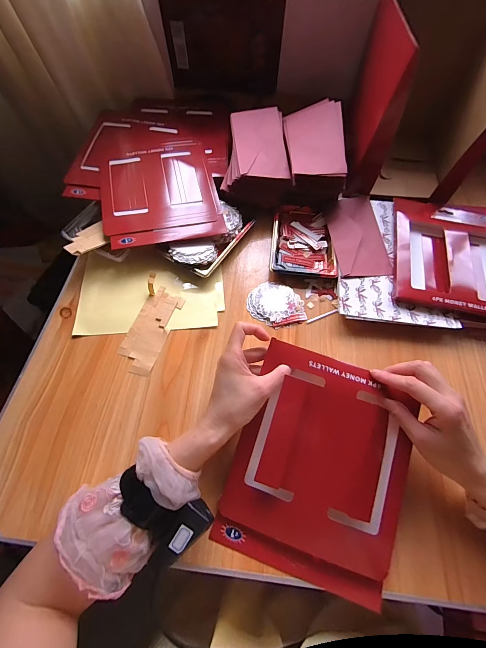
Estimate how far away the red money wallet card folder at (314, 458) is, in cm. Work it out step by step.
Edges: (358, 367), (292, 575)
Real span ≈ 25.3 cm
Apparent span = √((358 - 292)² + (575 - 367)²) = 218 px
Focal length ≈ 290 px
Distance = focal length · real span / apparent span = 290 · 25.3 / 218 = 33.7 cm
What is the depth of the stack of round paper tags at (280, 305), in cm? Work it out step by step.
Edges: (246, 305), (304, 305)
Real span ≈ 9.5 cm
Apparent span = 304 - 246 = 58 px
Distance = focal length · real span / apparent span = 290 · 9.5 / 58 = 47.5 cm
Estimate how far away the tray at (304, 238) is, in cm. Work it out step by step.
Edges: (303, 207), (303, 275)
Real span ≈ 12.3 cm
Apparent span = 275 - 207 = 68 px
Distance = focal length · real span / apparent span = 290 · 12.3 / 68 = 52.5 cm
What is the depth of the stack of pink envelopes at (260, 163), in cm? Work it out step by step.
Edges: (263, 108), (263, 207)
Real span ≈ 19.2 cm
Apparent span = 207 - 108 = 99 px
Distance = focal length · real span / apparent span = 290 · 19.2 / 99 = 56.2 cm
